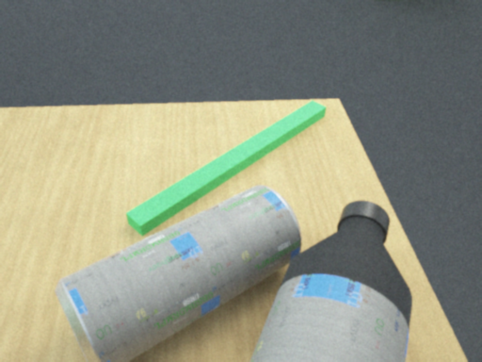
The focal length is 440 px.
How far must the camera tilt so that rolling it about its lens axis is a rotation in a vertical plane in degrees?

42°.

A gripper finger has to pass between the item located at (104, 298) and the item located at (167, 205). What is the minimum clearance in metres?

0.035 metres.

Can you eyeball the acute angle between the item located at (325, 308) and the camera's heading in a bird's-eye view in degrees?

21°.

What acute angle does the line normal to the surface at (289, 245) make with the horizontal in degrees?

19°.

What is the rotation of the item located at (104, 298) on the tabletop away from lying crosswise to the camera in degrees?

36°.

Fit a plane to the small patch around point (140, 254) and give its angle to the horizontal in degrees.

12°.

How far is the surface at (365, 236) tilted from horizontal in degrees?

29°.

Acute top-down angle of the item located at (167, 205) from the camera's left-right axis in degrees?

46°.

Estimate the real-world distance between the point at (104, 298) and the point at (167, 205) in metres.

0.111 metres.

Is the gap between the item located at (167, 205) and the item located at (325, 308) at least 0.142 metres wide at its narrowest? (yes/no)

No.

